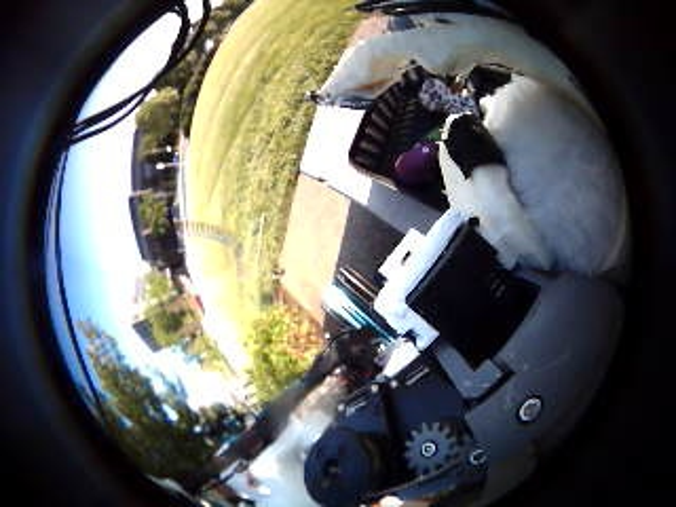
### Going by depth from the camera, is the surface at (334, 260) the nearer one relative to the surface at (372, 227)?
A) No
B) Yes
A) No

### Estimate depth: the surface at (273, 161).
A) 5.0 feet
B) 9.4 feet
A) 5.0 feet

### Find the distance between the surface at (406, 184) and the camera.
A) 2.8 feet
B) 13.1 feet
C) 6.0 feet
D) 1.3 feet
D) 1.3 feet

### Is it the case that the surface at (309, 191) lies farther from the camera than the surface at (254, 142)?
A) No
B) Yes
A) No

